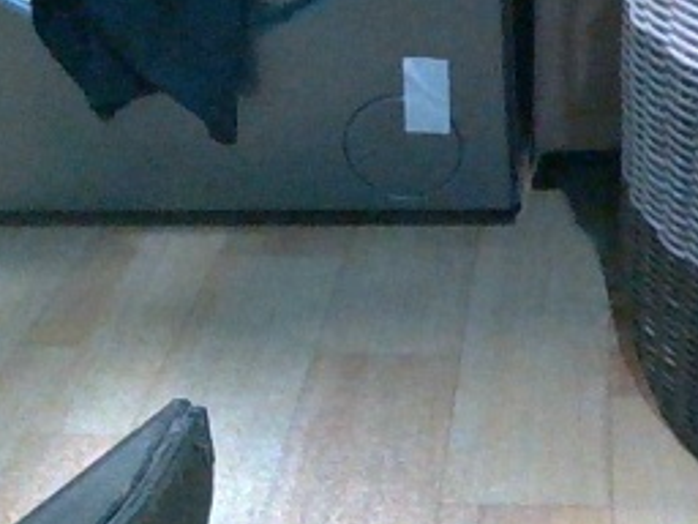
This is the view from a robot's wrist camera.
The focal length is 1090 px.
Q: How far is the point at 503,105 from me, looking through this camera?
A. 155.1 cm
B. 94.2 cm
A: B
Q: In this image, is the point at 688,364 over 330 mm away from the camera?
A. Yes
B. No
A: A
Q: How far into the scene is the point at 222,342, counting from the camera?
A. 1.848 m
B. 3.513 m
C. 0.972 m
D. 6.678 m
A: C
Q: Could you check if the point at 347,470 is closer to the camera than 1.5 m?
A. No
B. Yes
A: B
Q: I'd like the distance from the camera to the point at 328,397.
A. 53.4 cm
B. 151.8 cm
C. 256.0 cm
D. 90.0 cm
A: D
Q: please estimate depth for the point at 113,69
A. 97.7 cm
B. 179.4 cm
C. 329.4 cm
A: A
